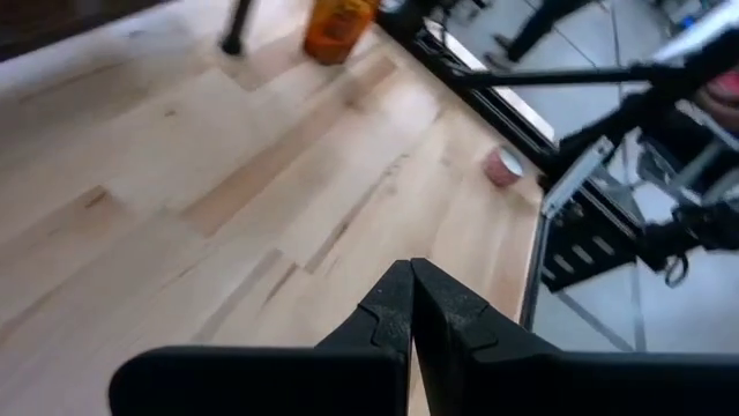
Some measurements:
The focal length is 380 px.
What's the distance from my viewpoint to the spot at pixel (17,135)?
It's about 275 millimetres away.
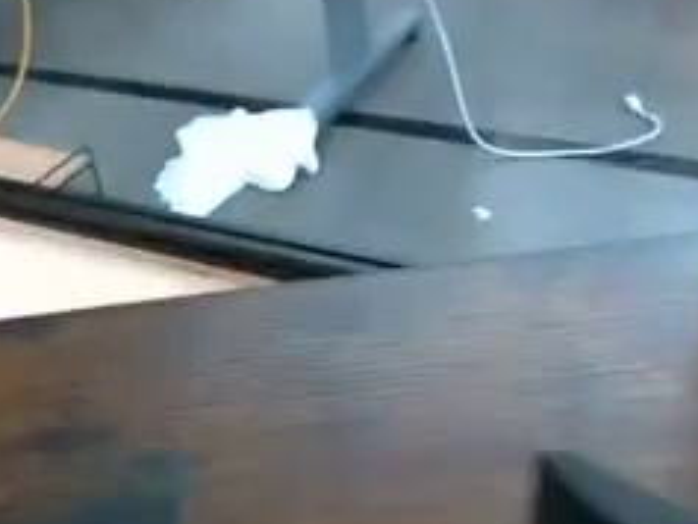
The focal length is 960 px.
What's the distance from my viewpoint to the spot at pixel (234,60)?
It's about 2610 millimetres away.
